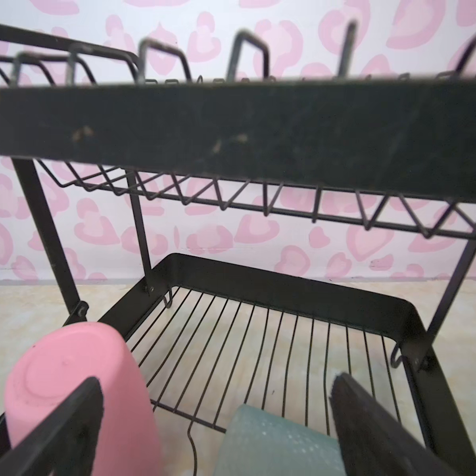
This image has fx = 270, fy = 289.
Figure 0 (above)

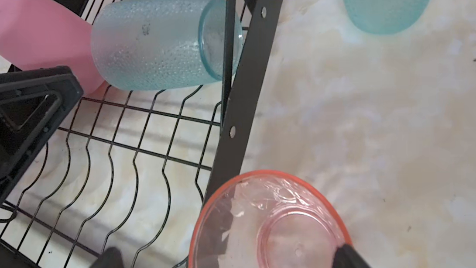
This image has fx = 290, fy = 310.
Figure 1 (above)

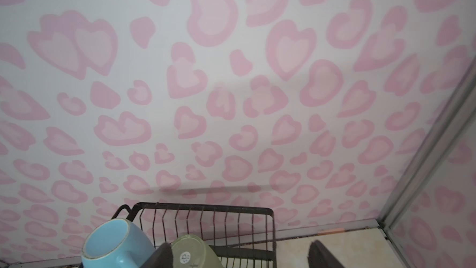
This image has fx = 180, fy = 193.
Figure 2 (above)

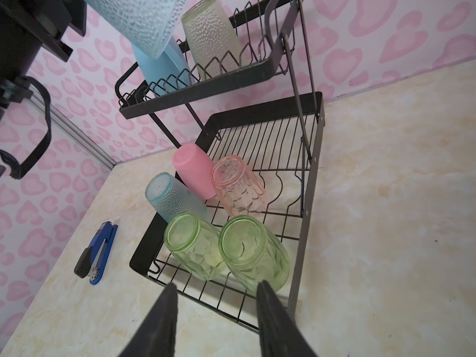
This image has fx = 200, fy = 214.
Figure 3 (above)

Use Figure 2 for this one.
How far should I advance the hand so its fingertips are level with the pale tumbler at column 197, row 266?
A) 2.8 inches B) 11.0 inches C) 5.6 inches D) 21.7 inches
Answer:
A) 2.8 inches
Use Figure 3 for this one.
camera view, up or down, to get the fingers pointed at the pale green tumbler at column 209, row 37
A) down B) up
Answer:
B) up
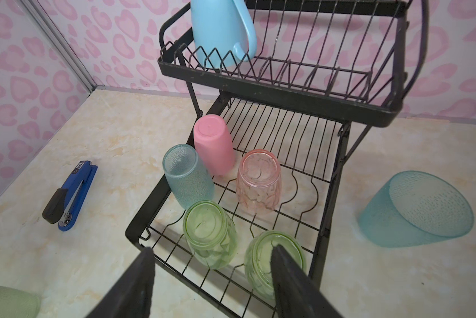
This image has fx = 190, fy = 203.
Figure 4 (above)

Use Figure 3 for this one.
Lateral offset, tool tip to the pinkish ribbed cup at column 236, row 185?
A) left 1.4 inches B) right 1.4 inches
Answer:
B) right 1.4 inches
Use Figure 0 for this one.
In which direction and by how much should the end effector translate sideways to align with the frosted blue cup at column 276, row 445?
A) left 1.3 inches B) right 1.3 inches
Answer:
B) right 1.3 inches
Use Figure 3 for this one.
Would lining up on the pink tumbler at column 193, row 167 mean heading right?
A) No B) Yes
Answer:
A) No
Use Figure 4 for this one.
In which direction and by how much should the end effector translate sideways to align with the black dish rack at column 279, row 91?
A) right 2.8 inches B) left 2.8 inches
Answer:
A) right 2.8 inches
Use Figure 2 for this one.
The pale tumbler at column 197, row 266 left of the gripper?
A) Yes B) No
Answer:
A) Yes
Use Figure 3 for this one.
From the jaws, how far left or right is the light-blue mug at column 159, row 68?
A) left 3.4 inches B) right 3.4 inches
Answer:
A) left 3.4 inches
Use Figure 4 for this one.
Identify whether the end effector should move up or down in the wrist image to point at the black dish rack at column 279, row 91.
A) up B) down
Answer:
A) up
